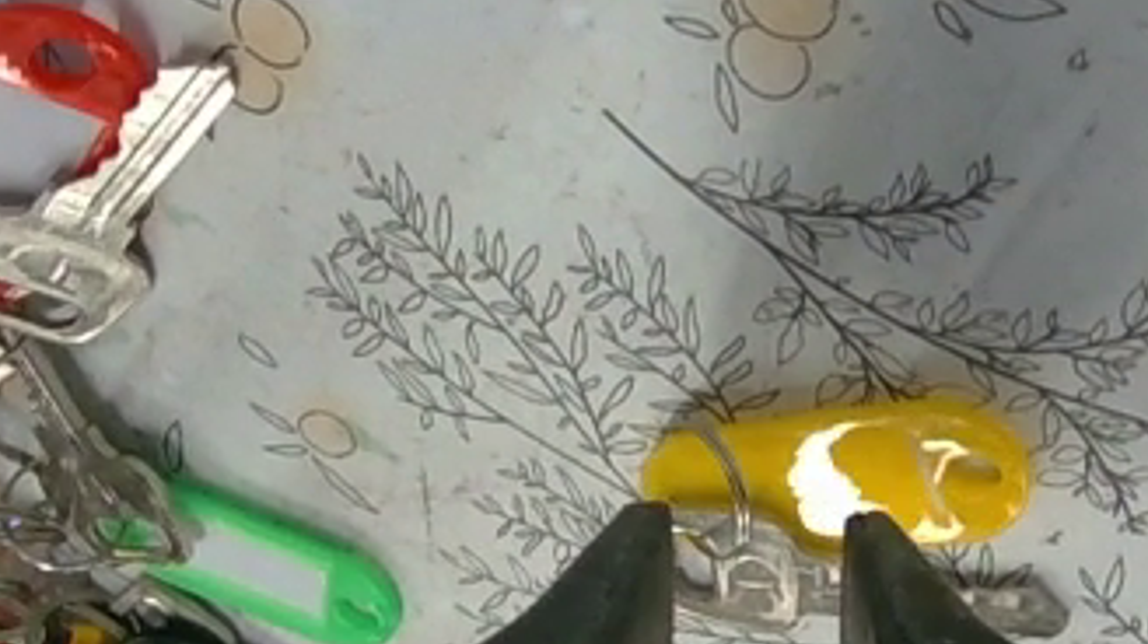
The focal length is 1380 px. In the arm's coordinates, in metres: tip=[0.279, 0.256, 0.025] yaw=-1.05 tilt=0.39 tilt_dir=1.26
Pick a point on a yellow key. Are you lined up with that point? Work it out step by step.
Yellow key: pixel (939, 467)
Going straight down, the gripper lands at: (793, 445)
Gap right in the image: about 0.017 m
Gap up in the image: about 0.000 m
Image right, in the arm's axes = (cos(yaw), sin(yaw)) = (cos(-1.05), sin(-1.05)) = (0.498, -0.867)
Image up, in the arm's axes = (-sin(yaw), cos(yaw)) = (0.867, 0.498)
Move = gap right * image right + gap up * image up = 0.017 * (0.498, -0.867) + 0.000 * (0.867, 0.498) = (0.008, -0.015) m
Goal = tip + move = (0.279, 0.256) + (0.008, -0.015) = (0.287, 0.241) m
Distance to move = sqrt(0.008^2 + (-0.015)^2) = 0.017 m
Lined up (within 0.02 m)? 0.017 < 0.02, so yes
